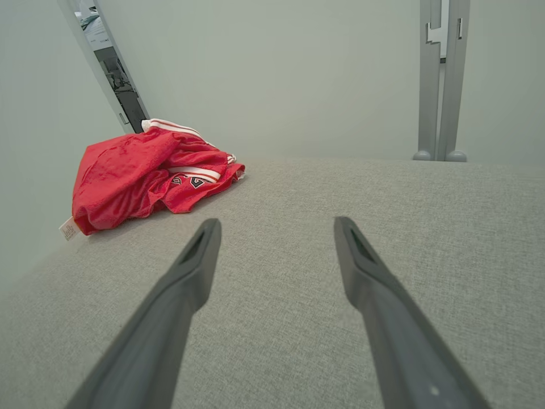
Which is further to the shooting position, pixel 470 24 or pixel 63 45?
pixel 63 45

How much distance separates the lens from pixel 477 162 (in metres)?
0.607

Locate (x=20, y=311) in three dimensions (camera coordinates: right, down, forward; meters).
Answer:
(-0.311, 0.132, 0.329)

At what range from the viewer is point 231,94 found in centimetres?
85.0

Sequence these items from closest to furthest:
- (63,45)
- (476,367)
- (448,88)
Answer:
(476,367), (448,88), (63,45)

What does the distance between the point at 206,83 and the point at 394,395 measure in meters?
0.950

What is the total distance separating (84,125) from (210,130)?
0.378 m

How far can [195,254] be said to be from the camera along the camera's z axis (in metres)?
0.088

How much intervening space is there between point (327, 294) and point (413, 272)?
6.9cm

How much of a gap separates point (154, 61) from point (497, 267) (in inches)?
42.29

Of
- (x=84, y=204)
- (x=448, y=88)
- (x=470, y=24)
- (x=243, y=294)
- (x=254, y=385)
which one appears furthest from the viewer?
(x=448, y=88)

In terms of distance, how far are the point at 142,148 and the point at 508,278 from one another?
43.7cm

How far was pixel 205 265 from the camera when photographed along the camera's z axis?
0.086 m

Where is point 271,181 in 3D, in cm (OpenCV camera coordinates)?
(-0.2, -3.4, 41.9)

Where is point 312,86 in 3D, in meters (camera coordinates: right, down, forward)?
(0.101, -0.298, 0.710)

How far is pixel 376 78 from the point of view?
625mm

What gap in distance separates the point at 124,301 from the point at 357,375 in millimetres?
234

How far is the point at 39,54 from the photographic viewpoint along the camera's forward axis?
2.235ft

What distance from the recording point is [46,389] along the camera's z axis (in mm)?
233

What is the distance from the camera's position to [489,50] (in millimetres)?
497

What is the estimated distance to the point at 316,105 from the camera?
73.1cm

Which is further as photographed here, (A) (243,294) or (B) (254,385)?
(A) (243,294)

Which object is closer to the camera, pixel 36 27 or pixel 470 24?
pixel 470 24
